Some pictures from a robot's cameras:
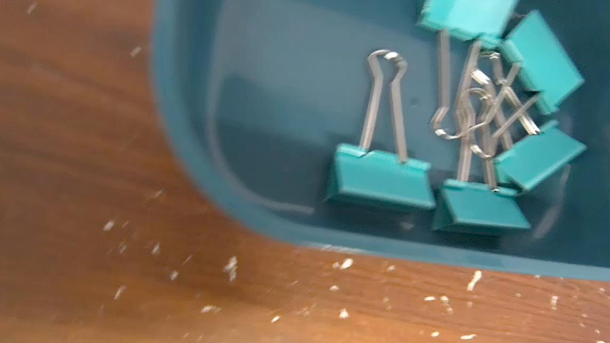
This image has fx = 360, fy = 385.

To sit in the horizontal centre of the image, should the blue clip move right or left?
left
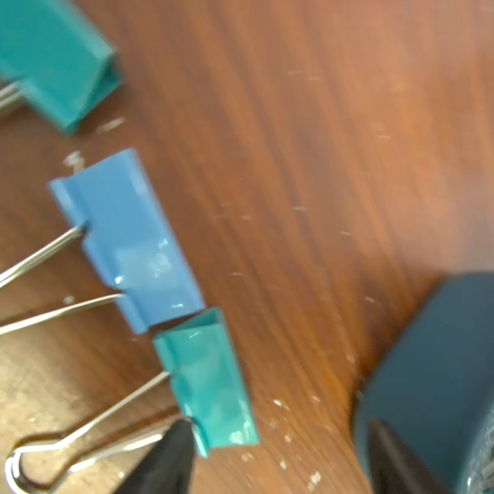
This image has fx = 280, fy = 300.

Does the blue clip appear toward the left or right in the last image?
left
